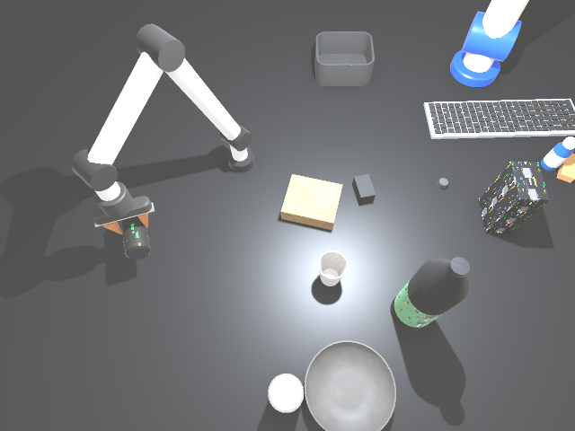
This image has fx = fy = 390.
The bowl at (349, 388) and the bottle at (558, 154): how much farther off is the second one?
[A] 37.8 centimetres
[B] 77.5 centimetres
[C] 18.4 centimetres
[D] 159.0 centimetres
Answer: C
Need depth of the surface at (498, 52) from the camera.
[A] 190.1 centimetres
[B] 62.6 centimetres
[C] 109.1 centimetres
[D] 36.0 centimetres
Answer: C
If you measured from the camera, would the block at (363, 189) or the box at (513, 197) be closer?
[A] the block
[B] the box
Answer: B
